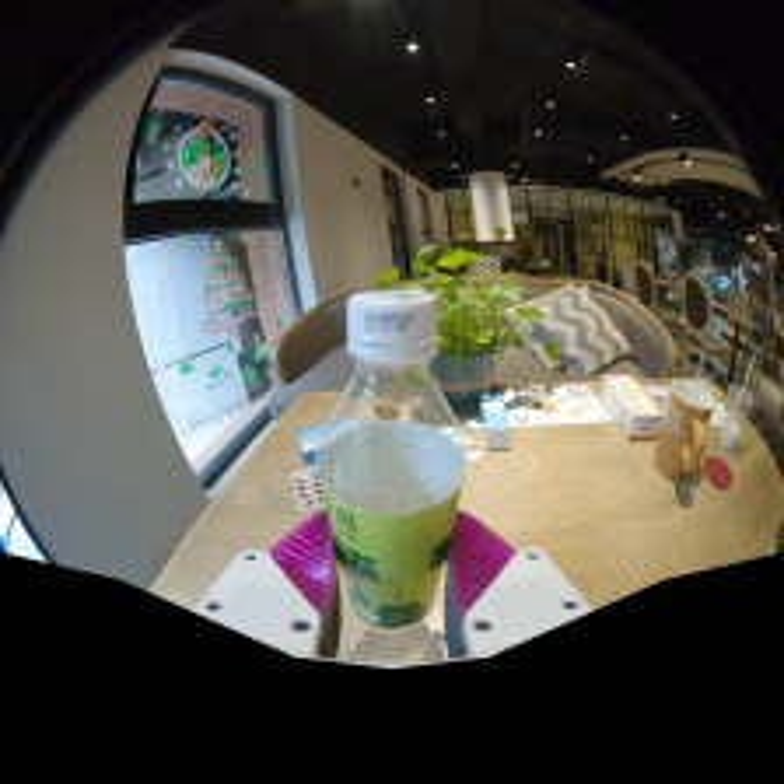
Determine whether the potted green plant at column 474, row 330 or the bottle at column 390, row 456 is closer to the camera.
a. the potted green plant
b. the bottle
Answer: b
Looking at the picture, what's the actual width of the bottle at column 390, row 456?
a. 1.8 in
b. 3.2 in
Answer: a
